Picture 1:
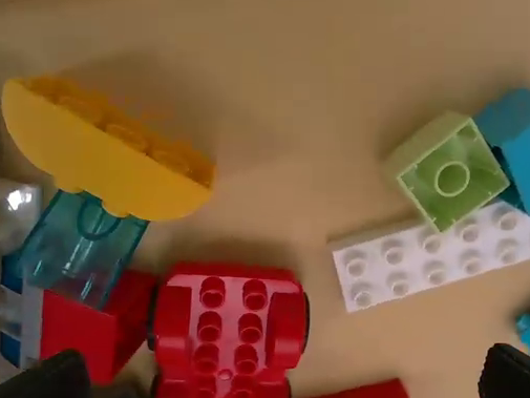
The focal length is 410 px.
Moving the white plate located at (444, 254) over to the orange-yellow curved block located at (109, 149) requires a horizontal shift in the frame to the left.
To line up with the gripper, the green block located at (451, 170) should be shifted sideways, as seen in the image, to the left.
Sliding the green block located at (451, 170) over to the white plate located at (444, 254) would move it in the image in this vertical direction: down.
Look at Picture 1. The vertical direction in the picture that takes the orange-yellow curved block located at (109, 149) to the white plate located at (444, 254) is down.
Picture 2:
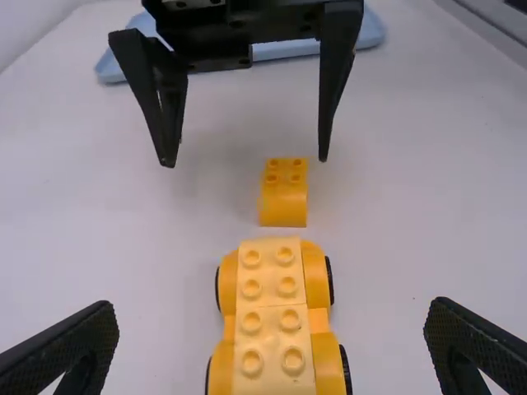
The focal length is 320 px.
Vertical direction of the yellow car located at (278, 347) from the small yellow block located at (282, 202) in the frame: down
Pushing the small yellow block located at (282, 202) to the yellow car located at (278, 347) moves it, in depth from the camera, closer
